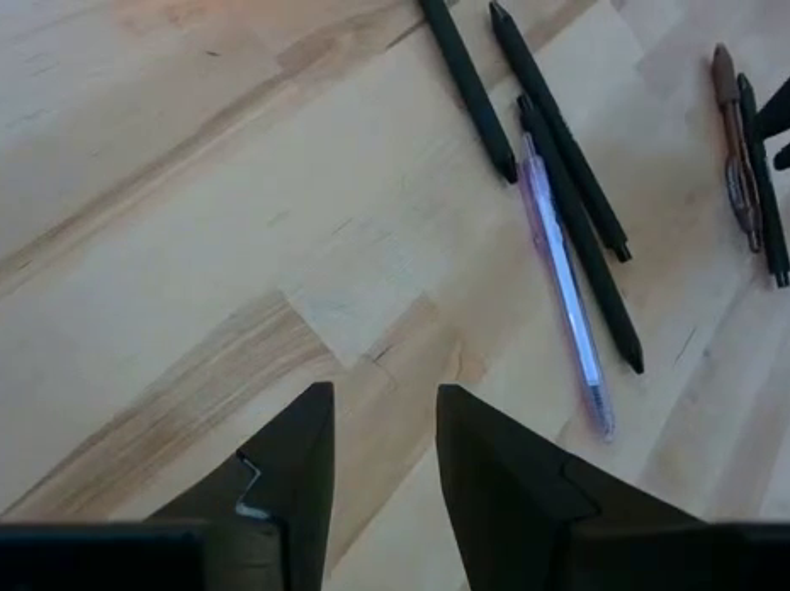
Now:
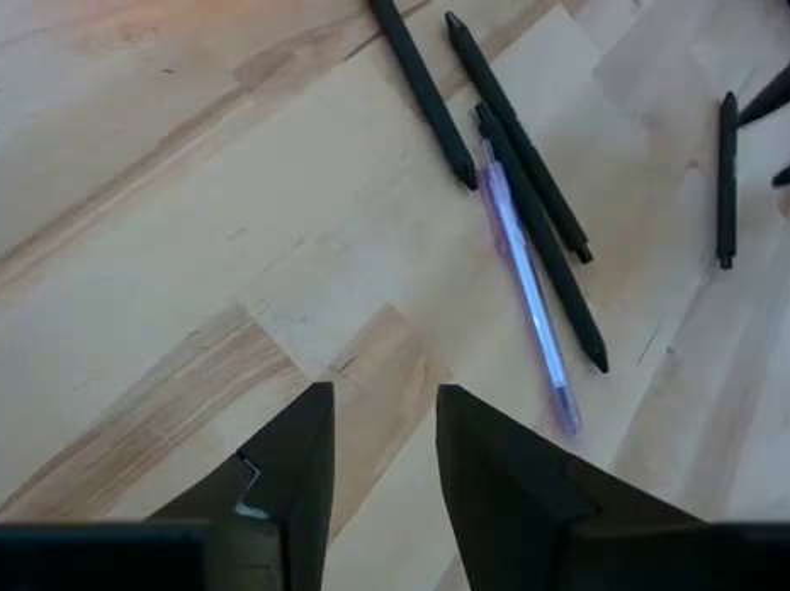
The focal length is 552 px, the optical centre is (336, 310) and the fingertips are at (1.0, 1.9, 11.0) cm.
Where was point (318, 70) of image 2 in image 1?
[361, 58]
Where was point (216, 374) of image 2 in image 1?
[253, 358]
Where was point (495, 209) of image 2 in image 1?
[534, 204]
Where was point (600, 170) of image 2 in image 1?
[641, 167]
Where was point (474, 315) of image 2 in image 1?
[510, 309]
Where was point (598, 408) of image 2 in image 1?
[632, 408]
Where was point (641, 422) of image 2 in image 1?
[675, 424]
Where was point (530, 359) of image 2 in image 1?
[565, 356]
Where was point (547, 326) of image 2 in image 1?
[583, 324]
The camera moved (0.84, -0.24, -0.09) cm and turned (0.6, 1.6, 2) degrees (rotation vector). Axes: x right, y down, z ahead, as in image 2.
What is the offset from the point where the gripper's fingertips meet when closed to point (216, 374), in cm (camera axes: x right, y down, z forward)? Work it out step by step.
Match in image 1: (253, 358)
Lens distortion: small
With the camera's turn undone = (253, 358) rotated by (-0.6, -1.6, -2) degrees = (239, 367)
Parallax in x = 239 - 216 = 23 px
Pixels from centre = 239 - 336 = -97 px
Depth = (focal length * move right - pixels from centre * move ahead) / parallax = (552 * 0.84 - (-97) * (-0.09)) / 23 = (463.68 - 8.73) / 23 = 454.95 / 23 = 19.8 cm
Right of the camera = (x - centre x) * depth / focal length = (216 - 336) * 19.8 / 552 = -4.3 cm
Down from the camera = (y - centre y) * depth / focal length = (374 - 310) * 19.8 / 552 = 2.3 cm
Offset = (right, down, depth) - fingertips = (-4.3, 2.3, 19.8) - (1.0, 1.9, 11.0) = (-5.3, 0.4, 8.8) cm
Would closing now pinch that exact spot? no
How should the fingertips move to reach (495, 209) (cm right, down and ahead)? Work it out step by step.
Match in image 1: (534, 204)
Lens distortion: small
With the camera's turn undone = (534, 204) rotated by (-0.6, -1.6, -2) degrees = (513, 204)
Parallax in x = 513 - 495 = 18 px
Pixels from centre = 513 - 336 = 177 px
Depth = (focal length * move right - pixels from centre * move ahead) / parallax = (552 * 0.84 - 177 * (-0.09)) / 18 = (463.68 - (-15.93)) / 18 = 479.61 / 18 = 26.6 cm
Right of the camera = (x - centre x) * depth / focal length = (495 - 336) * 26.6 / 552 = 7.7 cm
Down from the camera = (y - centre y) * depth / focal length = (209 - 310) * 26.6 / 552 = -4.9 cm
Offset = (right, down, depth) - fingertips = (7.7, -4.9, 26.6) - (1.0, 1.9, 11.0) = (6.7, -6.8, 15.6) cm
Would closing now pinch that exact spot? no
